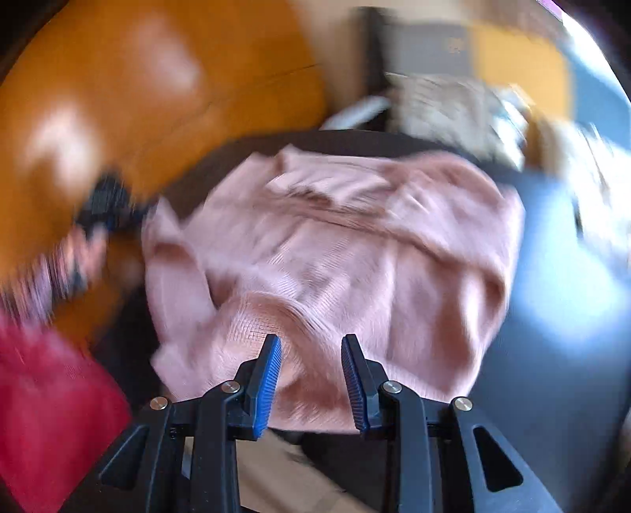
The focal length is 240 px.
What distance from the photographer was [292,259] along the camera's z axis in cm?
27.6

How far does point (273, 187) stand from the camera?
0.360m

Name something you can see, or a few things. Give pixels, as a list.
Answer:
- table [552,354]
- wooden panel [138,99]

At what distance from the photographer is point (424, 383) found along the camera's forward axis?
0.524 feet

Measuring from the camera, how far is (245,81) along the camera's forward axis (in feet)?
2.513

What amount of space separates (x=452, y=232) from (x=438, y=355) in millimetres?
134

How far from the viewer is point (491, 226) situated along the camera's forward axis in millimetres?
215

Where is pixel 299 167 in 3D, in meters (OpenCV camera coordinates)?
(-0.017, -0.183, 0.384)

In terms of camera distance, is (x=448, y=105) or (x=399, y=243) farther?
(x=448, y=105)

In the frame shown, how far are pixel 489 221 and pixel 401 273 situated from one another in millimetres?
132

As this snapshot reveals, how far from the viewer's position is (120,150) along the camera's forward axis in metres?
0.551

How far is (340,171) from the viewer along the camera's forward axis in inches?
13.44

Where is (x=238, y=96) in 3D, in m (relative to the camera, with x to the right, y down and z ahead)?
(-0.303, -0.760, 0.788)

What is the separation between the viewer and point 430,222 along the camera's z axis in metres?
0.240

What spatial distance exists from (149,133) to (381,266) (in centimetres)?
88.5

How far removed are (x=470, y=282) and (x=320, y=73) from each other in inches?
55.83

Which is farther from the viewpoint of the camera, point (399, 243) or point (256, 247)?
point (256, 247)

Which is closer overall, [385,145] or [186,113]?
[385,145]
